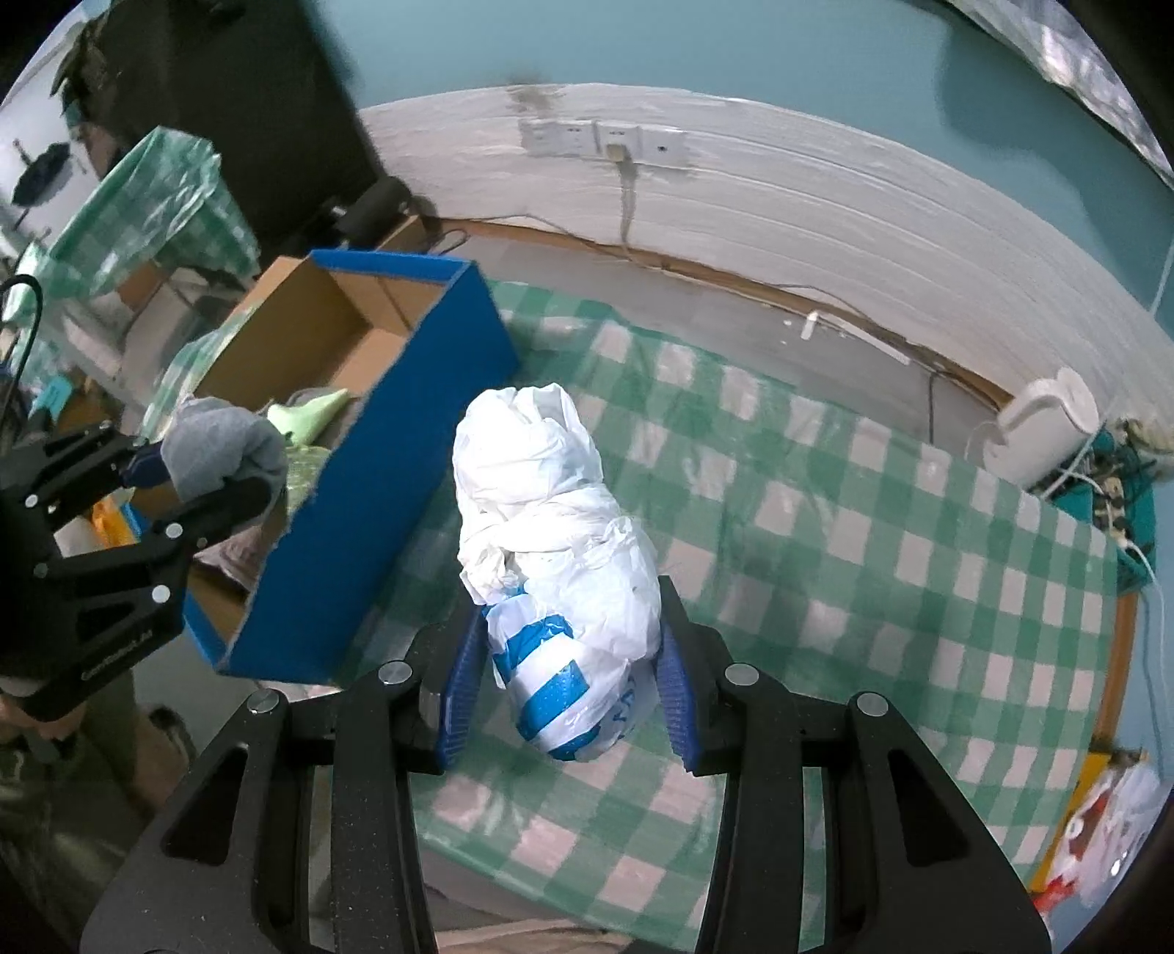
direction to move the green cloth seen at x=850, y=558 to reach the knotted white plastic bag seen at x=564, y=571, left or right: left
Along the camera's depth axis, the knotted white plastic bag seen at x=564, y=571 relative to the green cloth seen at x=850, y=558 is closer.
